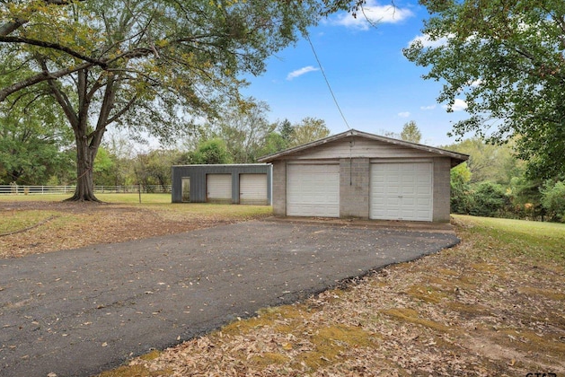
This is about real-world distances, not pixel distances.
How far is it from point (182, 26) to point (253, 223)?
8282mm

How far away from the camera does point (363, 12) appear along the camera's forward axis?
4.49 m

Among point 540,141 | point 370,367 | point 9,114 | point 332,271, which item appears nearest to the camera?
point 370,367

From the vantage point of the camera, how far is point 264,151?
144ft

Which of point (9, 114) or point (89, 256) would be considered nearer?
point (89, 256)

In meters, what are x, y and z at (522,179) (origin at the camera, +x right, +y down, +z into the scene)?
(15.55, -0.55, 21.87)

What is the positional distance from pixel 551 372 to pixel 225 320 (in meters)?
2.83

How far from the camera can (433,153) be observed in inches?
456

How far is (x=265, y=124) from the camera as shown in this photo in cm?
4260

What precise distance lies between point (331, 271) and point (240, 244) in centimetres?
295

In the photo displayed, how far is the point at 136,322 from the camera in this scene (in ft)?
11.1

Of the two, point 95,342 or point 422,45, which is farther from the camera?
point 422,45

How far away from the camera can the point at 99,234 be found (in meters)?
8.84

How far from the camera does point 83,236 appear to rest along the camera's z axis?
8.53m

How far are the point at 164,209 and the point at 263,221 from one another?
21.2 ft

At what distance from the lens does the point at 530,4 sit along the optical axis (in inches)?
231

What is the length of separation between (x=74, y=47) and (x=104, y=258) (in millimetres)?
6332

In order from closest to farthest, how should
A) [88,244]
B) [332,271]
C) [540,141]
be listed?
[332,271] < [88,244] < [540,141]

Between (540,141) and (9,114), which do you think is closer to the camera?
(540,141)

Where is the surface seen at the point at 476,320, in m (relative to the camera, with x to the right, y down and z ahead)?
(2.10, 1.44, 3.65)

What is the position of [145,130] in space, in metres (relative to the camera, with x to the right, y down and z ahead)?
(-8.59, -3.62, 21.14)

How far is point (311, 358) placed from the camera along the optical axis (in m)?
2.79

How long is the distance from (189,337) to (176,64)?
8.11 m
